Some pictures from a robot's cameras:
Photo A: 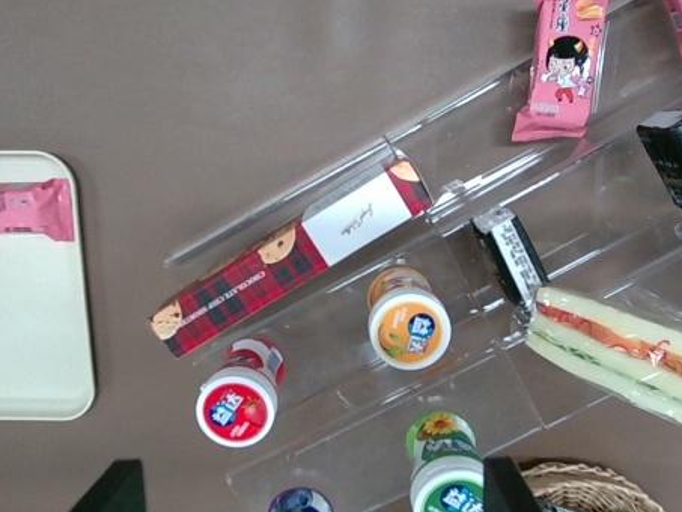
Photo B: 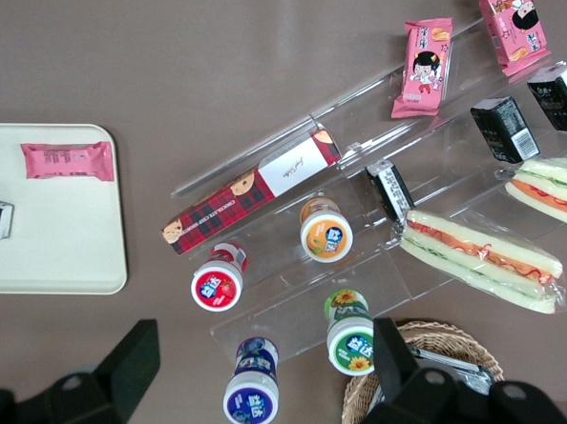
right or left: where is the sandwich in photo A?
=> right
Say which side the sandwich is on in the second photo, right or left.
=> right
